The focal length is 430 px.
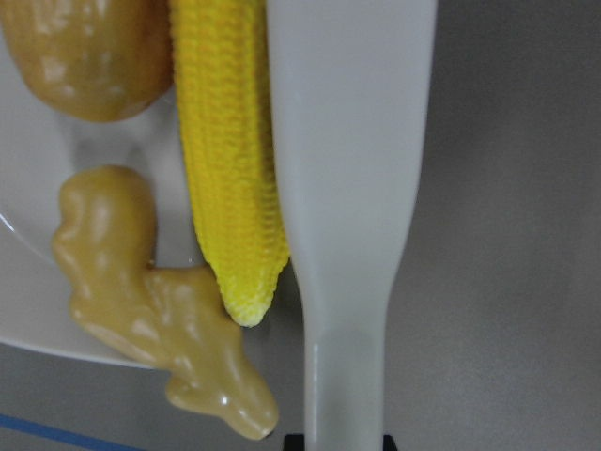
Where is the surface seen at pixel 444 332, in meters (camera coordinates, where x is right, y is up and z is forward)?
(0.065, -0.049, 0.196)

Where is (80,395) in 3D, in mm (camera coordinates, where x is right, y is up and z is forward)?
(-129, -100, 252)

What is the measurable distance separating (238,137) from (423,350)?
0.438ft

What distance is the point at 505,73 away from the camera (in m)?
0.158

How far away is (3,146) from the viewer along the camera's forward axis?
206 millimetres

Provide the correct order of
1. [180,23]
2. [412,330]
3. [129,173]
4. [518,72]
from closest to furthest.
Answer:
[180,23]
[518,72]
[129,173]
[412,330]

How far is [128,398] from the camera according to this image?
0.807ft

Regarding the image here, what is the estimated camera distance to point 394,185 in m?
0.109

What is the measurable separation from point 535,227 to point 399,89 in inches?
4.18

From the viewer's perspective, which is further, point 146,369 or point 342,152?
point 146,369

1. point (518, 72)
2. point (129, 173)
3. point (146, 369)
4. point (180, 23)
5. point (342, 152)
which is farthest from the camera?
point (146, 369)

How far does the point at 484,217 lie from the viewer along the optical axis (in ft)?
0.578

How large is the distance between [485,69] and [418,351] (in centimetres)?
12.4

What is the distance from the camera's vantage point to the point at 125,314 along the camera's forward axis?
0.171 m

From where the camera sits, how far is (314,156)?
0.348ft

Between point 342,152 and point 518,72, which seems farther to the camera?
point 518,72

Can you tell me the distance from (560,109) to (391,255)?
97 mm

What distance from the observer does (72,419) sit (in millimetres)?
260

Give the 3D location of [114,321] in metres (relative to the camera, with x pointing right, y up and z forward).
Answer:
(-0.074, -0.039, 0.172)

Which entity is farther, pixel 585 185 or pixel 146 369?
pixel 146 369

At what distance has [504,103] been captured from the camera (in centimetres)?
16.1

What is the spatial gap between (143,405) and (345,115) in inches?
8.51
